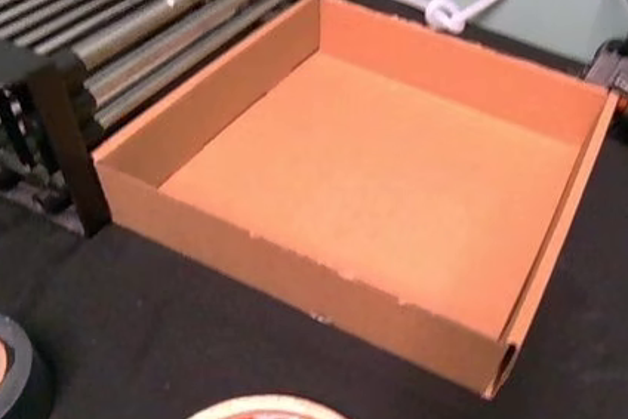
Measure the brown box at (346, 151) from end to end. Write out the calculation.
True size ~ 20.2 cm
Edge pixels: (189, 78), (559, 250)
Size in pixels = sqrt((559 - 189)**2 + (250 - 78)**2) = 408 px
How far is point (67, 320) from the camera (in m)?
0.243
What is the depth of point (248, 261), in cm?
25.0
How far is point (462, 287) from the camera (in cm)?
27.5
